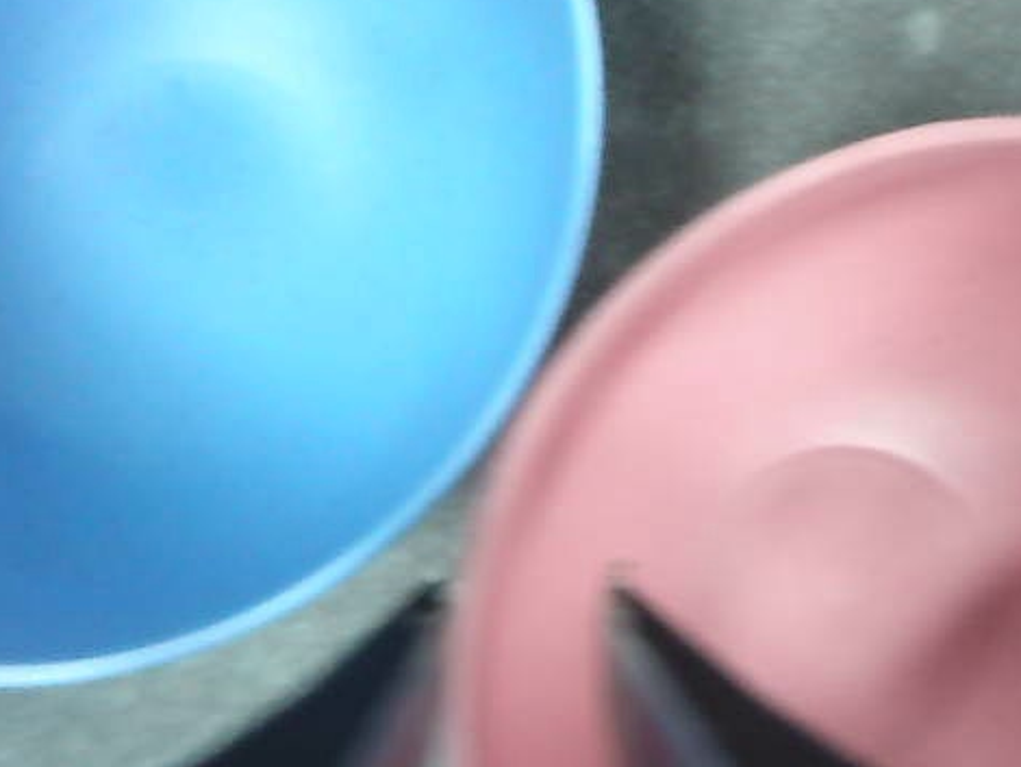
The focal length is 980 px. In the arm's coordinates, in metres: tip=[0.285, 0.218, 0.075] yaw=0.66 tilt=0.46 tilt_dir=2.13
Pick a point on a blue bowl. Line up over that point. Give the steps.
Blue bowl: at (209, 190)
Going straight down, the gripper lands at: (522, 597)
Gap right in the image ≈ -0.058 m
Gap up in the image ≈ 0.073 m
Image right, in the arm's axes = (cos(yaw), sin(yaw)) = (cos(0.66), sin(0.66)) = (0.790, 0.613)
Image up, in the arm's axes = (-sin(yaw), cos(yaw)) = (-0.613, 0.790)
Move = gap right * image right + gap up * image up = -0.058 * (0.790, 0.613) + 0.073 * (-0.613, 0.790) = (-0.091, 0.022) m
Goal = tip + move = (0.285, 0.218) + (-0.091, 0.022) = (0.194, 0.240) m
Distance to move = sqrt((-0.091)^2 + 0.022^2) = 0.094 m
Already lined up (within 0.02 m)? 0.094 >= 0.02, so no
